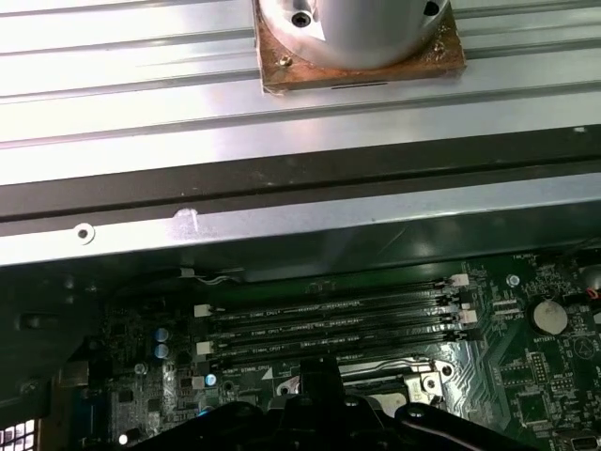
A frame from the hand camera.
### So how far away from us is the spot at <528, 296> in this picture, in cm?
22.6

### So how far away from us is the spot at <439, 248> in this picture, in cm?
19.0

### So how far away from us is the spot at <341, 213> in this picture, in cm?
8.3

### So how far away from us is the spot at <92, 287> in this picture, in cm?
17.2

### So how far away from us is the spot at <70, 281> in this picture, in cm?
15.7

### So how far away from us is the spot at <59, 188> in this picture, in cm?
8.3

